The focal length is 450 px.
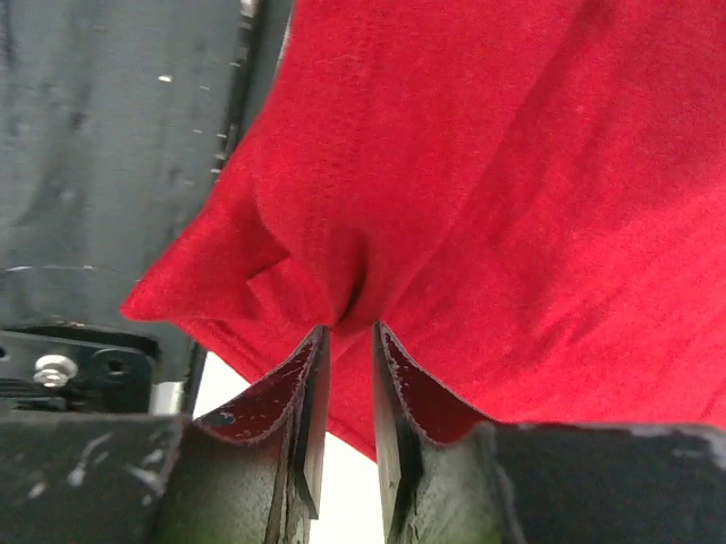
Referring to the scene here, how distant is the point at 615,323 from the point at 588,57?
0.395 feet

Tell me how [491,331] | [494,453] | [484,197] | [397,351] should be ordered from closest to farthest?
[494,453], [397,351], [484,197], [491,331]

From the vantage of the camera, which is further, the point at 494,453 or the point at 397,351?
the point at 397,351

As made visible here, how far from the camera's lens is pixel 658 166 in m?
0.170

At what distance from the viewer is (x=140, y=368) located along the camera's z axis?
18.2 centimetres

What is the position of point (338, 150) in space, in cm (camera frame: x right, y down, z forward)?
(-0.8, -4.0, 14.2)

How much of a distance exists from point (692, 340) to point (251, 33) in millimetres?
246

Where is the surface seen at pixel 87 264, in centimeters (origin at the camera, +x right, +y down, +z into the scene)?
(-9.9, -0.4, 15.9)

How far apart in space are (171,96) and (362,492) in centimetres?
22.7

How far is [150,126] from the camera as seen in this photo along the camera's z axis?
5.44 inches

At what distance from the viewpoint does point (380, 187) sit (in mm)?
151

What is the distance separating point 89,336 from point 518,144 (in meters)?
0.181

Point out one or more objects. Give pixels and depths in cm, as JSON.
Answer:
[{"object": "black base rail", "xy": [115, 136], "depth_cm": 13.8}]

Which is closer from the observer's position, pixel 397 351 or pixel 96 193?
pixel 397 351

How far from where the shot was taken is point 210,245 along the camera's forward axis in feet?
0.499

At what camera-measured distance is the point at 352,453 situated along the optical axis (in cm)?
23.9

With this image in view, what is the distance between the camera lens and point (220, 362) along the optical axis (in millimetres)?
195

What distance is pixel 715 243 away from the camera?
19.3 cm
